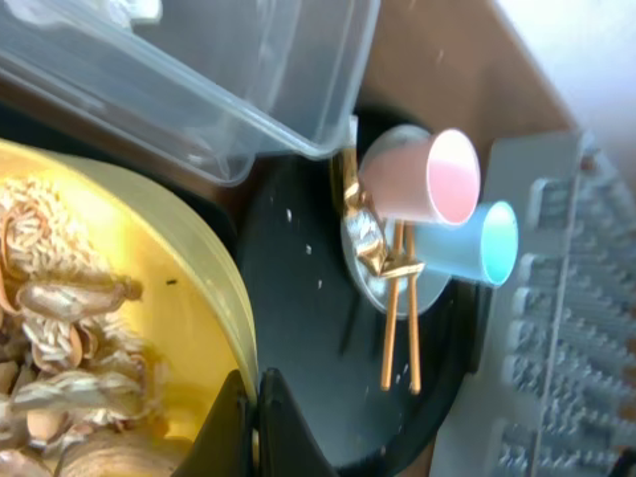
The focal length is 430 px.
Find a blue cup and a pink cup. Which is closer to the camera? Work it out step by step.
Blue cup: pixel (468, 251), depth ≈ 39.0 cm
Pink cup: pixel (419, 176), depth ≈ 33.5 cm
Comparison: 33.5 < 39.0
Closer: pink cup
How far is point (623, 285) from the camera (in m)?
0.751
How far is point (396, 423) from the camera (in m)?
0.450
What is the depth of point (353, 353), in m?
0.407
